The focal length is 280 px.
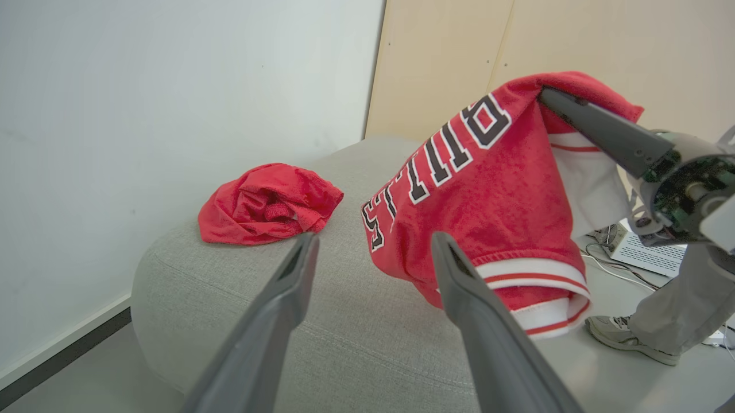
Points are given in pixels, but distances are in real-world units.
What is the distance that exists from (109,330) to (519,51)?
175.1 centimetres

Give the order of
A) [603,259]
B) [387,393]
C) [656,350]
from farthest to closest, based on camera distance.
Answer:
[603,259]
[656,350]
[387,393]

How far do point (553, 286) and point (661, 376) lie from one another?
38.03 inches

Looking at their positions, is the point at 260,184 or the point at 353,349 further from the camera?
the point at 260,184

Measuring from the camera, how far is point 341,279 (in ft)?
1.18

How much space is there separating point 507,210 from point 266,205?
31.7 cm

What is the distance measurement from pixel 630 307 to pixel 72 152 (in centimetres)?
157.4

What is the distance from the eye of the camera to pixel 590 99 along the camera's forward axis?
165 mm

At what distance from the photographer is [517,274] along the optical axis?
0.17 metres

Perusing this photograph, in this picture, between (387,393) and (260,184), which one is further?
(260,184)

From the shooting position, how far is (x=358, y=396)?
294 millimetres

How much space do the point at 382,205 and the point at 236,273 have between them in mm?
230

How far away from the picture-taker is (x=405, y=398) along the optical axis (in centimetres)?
28.5

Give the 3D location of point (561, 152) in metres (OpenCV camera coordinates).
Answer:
(0.130, -0.045, 0.186)

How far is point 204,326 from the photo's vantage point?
13.34 inches

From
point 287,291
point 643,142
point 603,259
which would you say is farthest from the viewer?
point 603,259

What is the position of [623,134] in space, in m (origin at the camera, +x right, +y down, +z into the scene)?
(0.147, -0.049, 0.155)

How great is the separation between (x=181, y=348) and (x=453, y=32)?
154.3 cm

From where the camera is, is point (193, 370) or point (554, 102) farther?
point (193, 370)

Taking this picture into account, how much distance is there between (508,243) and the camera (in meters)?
0.18

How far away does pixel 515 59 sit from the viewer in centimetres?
127.9

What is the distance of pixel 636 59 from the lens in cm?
114.9

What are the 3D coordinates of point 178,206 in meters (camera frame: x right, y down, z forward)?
(-0.456, -0.029, 0.661)
